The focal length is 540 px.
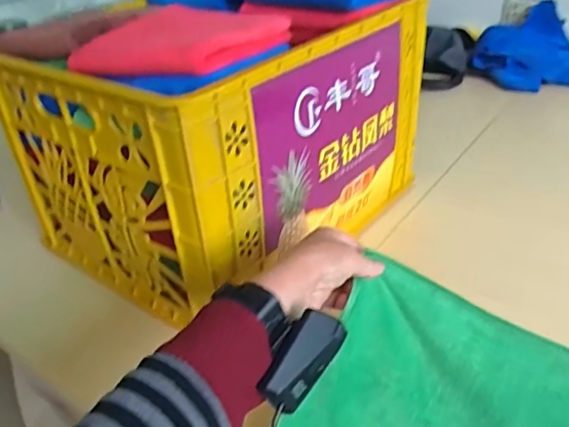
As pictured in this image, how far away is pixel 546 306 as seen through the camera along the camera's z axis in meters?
0.695

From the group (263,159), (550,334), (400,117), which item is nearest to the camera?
(263,159)

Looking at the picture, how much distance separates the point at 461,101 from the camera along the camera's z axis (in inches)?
46.59

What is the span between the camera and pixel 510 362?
1.517 ft

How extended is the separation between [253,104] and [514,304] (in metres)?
0.442

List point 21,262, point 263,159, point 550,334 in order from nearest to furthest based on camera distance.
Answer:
point 263,159
point 550,334
point 21,262

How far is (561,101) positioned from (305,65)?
2.602ft

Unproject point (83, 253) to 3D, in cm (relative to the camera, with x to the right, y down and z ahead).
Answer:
(-27.7, 5.4, 73.0)

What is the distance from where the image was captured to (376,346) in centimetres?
47.6

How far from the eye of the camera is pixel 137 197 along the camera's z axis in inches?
21.71

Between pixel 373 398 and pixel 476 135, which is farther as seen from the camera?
pixel 476 135

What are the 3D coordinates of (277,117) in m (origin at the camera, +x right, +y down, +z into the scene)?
(-0.007, -0.095, 0.530)

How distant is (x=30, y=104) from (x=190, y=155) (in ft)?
0.940

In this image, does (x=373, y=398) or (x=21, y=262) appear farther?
(x=21, y=262)

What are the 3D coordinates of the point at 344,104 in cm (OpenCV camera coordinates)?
(7.0, -12.7, 62.4)

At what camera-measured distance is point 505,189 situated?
0.823m

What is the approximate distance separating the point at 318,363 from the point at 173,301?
1.043ft

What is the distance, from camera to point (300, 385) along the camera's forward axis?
0.360 metres

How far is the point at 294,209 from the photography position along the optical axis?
60.5 cm

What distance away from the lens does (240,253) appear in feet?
1.813

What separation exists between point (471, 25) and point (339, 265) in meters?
1.204

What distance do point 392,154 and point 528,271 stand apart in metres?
0.241

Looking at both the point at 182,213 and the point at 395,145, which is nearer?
the point at 182,213
